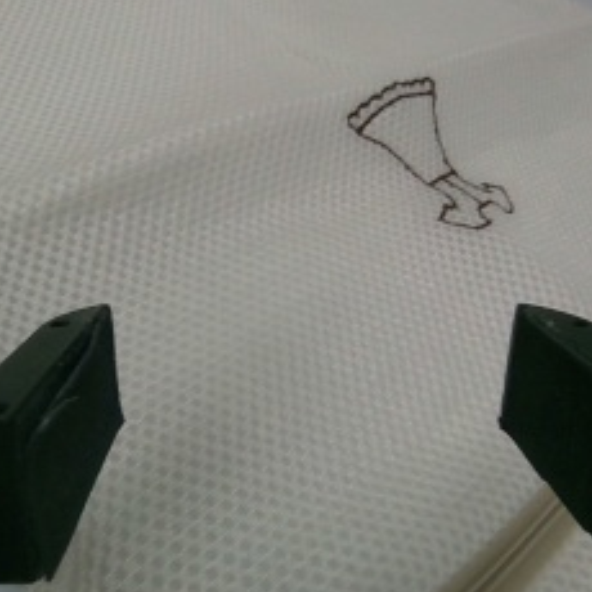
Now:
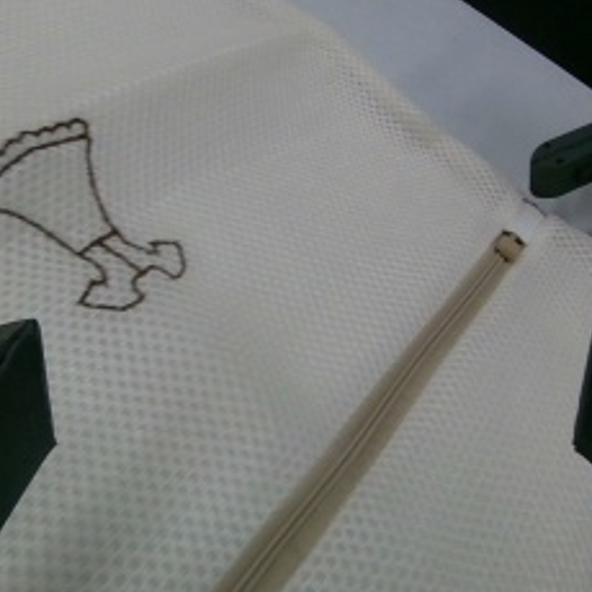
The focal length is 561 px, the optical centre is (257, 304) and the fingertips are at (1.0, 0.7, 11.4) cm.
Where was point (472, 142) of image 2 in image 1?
out of view
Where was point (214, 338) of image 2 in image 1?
[547, 265]
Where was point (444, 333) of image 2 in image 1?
out of view
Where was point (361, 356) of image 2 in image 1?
out of view
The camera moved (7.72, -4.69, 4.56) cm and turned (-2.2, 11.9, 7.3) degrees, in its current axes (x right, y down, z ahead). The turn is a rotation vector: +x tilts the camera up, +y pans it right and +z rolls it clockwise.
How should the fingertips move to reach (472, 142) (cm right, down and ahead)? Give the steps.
Match in image 1: out of view, so can't triangulate
Estimated depth: about 31.9 cm
Right of the camera = (x - centre x) * depth / focal length = (472 - 257) * 31.9 / 561 = 12.2 cm
Down from the camera = (y - centre y) * depth / focal length = (142 - 304) * 31.9 / 561 = -9.2 cm
Offset = (right, down, depth) - fingertips = (12.2, -9.2, 31.9) - (1.0, 0.7, 11.4) = (11.2, -9.9, 20.5) cm
Between the fingers? no
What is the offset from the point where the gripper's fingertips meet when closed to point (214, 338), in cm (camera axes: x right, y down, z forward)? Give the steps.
Match in image 1: (547, 265)
Lens distortion: small
With the camera's turn undone = (547, 265) rotated by (2.2, -11.9, -7.3) degrees = (405, 220)
Shift in x = 405 - 214 = 191 px
Pixels from centre = 405 - 257 = 148 px
Depth = (focal length * move right - pixels from centre * move ahead) / shift = (561 * 7.72 - 148 * 4.56) / 191 = (4330.92 - 674.88) / 191 = 3656.04 / 191 = 19.1 cm
Right of the camera = (x - centre x) * depth / focal length = (214 - 257) * 19.1 / 561 = -1.5 cm
Down from the camera = (y - centre y) * depth / focal length = (338 - 304) * 19.1 / 561 = 1.2 cm
Offset = (right, down, depth) - fingertips = (-1.5, 1.2, 19.1) - (1.0, 0.7, 11.4) = (-2.5, 0.5, 7.7) cm
Between the fingers? no
